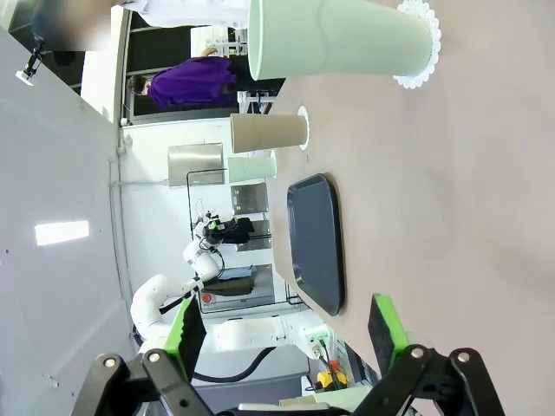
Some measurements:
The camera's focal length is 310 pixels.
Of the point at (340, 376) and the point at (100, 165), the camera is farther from the point at (100, 165).
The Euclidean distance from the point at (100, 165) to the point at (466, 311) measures 4.219m.
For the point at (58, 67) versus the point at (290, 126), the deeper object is the point at (58, 67).
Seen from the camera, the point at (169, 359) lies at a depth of 0.097m.
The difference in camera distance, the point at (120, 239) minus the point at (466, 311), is 3.751m.
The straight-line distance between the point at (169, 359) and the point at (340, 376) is 1.004m.
